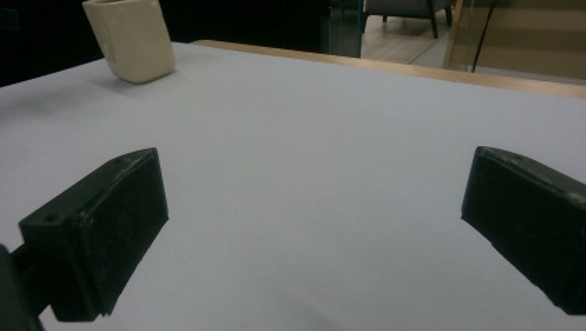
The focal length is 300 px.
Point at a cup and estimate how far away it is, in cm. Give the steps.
Location: (127, 21)
Edges: (99, 47), (165, 25)
Apparent size = sqrt((165 - 99)^2 + (47 - 25)^2) = 70 px
Actual size ≈ 9.9 cm
Distance from the camera = focal length * actual size / apparent size = 300 * 9.9 / 70 = 42.4 cm
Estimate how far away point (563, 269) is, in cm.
6.5
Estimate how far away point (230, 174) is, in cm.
25.1
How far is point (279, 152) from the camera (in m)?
0.272
